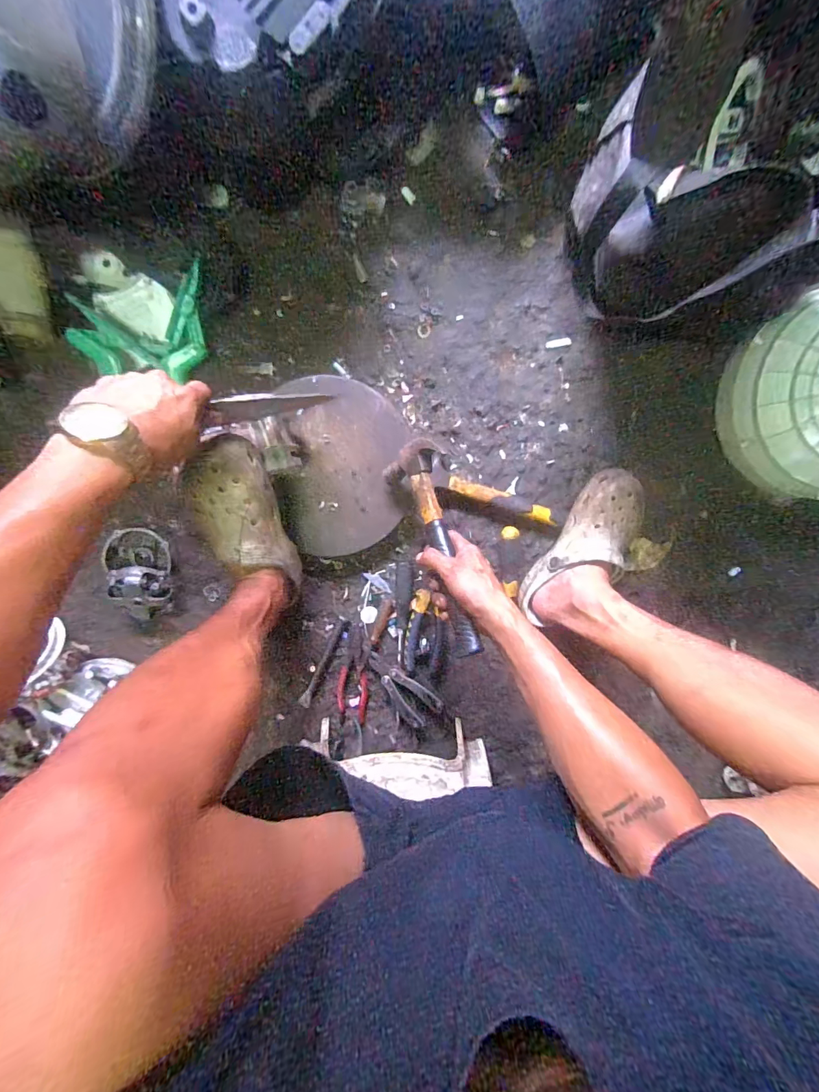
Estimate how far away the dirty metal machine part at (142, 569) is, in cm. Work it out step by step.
Opposite edges: (139, 527), (139, 621)
Actual size across the line of sight ≈ 13.8 cm
Size in the image = 621 − 527 = 94 px
Focal length ≈ 430 px
Distance = focal length × actual size ÷ size in the image = 430 × 13.8 ÷ 94 = 63.1 cm
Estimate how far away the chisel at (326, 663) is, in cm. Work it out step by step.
Opposite edges: (345, 619), (302, 707)
Actual size across the line of sight ≈ 16.0 cm
Size in the image = √((345 − 302)² + (707 − 619)²) = 98 px
Distance = focal length × actual size ÷ size in the image = 430 × 16.0 ÷ 98 = 70.2 cm
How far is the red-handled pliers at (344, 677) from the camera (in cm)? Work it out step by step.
Opposite edges: (362, 626), (339, 723)
Actual size across the line of sight ≈ 16.2 cm
Size in the image = √((362 − 339)² + (723 − 626)²) = 100 px
Distance = focal length × actual size ÷ size in the image = 430 × 16.2 ÷ 100 = 69.7 cm
